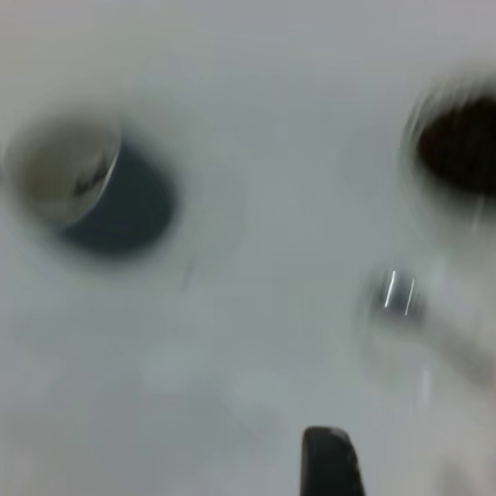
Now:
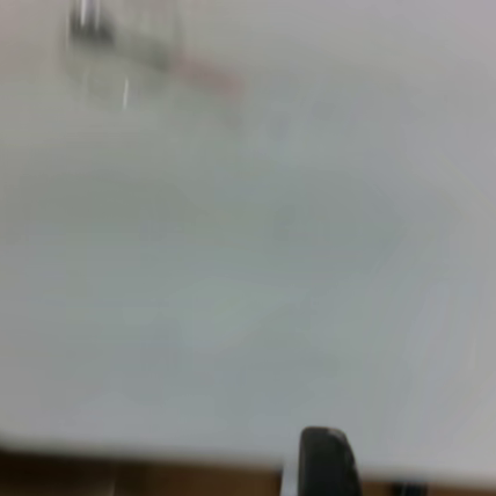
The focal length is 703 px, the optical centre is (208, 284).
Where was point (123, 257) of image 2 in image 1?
out of view
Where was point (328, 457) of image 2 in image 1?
on the gripper
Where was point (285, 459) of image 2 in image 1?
out of view
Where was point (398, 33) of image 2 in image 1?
out of view
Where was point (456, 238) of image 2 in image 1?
out of view
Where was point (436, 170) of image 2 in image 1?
out of view
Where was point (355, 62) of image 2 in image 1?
out of view
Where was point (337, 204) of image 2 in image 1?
out of view
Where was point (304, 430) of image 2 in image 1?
on the gripper
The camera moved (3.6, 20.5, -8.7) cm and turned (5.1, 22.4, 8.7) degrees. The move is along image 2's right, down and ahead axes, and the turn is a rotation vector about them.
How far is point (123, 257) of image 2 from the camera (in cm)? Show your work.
Same point in image 1: out of view, so can't triangulate
Estimated depth: about 46.5 cm
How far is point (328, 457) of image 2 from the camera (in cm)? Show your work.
Same point in image 1: it moves with the camera, so can't triangulate
Estimated depth: about 11.0 cm
